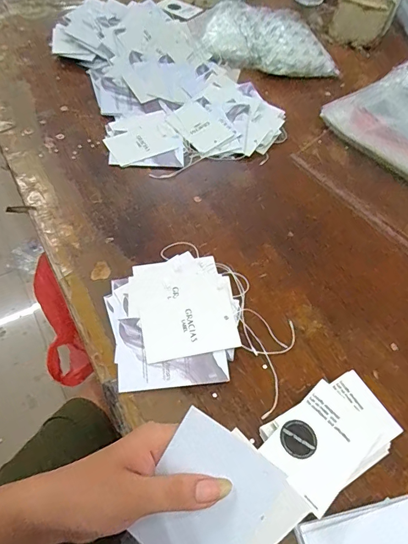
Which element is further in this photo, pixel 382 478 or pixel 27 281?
pixel 27 281

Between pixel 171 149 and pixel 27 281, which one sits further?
pixel 27 281

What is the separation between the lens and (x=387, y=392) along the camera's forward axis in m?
0.377

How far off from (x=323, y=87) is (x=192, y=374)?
0.591 meters

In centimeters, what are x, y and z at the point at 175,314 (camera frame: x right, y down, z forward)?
(-2.8, 4.2, 38.7)

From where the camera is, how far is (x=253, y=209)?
1.674 feet

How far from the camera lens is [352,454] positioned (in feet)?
1.029

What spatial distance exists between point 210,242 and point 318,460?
0.842 feet

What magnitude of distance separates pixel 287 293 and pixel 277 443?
16.9cm

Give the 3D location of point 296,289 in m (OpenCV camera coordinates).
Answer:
(0.103, 0.020, 0.439)

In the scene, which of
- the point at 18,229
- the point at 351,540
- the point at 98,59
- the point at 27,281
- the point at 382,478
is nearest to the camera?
the point at 351,540

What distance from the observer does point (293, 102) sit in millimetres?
658

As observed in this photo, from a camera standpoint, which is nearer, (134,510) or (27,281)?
(134,510)

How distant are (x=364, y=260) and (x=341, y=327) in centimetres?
10.7

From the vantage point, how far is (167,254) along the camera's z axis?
1.473ft

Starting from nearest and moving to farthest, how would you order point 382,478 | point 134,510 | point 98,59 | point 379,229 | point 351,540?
point 134,510 → point 351,540 → point 382,478 → point 379,229 → point 98,59

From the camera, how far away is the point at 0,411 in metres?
1.010

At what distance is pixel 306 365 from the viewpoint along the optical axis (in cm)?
38.3

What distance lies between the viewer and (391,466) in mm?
336

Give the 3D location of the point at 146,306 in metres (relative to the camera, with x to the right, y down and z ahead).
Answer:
(-0.057, 0.035, 0.390)

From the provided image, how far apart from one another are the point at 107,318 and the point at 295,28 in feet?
2.081

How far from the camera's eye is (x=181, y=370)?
1.190 ft

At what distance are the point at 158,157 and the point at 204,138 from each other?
7.5 cm
